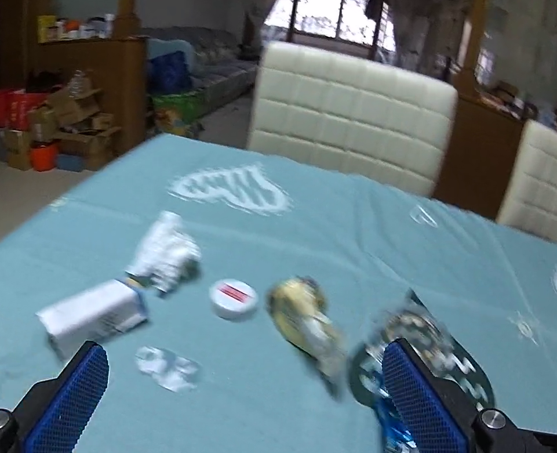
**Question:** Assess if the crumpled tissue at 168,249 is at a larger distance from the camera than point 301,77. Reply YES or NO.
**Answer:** NO

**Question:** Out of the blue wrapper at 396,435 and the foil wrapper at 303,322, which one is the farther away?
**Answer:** The foil wrapper

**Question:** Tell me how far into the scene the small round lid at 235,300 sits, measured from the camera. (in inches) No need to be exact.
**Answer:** Approx. 12 in

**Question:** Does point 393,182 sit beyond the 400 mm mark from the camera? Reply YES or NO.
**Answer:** YES

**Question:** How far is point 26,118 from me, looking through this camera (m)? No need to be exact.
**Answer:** Approx. 1.88 m

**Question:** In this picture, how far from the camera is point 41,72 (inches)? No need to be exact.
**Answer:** Approx. 76 in

